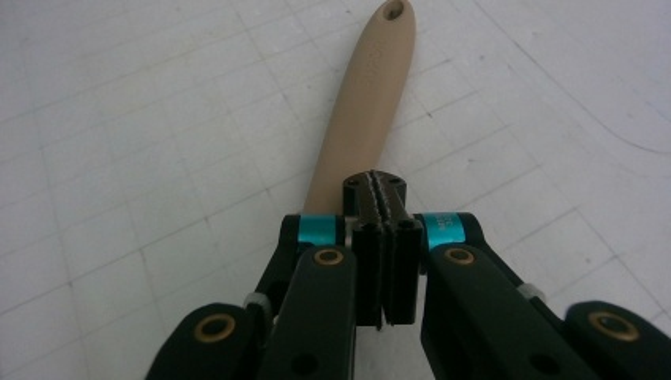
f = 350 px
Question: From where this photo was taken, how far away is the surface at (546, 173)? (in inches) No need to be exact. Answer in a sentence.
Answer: Relative to the camera, the surface at (546, 173) sits at a depth of 5 in.

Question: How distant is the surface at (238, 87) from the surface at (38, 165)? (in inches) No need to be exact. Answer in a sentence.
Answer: The vector from the surface at (38, 165) to the surface at (238, 87) has a length of 3 in.

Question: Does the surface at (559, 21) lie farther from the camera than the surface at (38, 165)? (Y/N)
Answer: Y

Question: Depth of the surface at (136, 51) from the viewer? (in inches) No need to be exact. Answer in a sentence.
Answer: The surface at (136, 51) is at a depth of 6 in.

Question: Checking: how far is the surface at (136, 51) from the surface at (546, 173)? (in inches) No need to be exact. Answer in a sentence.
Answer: A string stretched from the surface at (136, 51) to the surface at (546, 173) would measure 7 in.

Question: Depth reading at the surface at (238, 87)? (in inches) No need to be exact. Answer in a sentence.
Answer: Along the camera's viewing axis, the surface at (238, 87) is 6 in out.

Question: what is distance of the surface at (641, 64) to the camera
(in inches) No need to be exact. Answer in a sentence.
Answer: Looking through the camera, the surface at (641, 64) is about 6 in away.

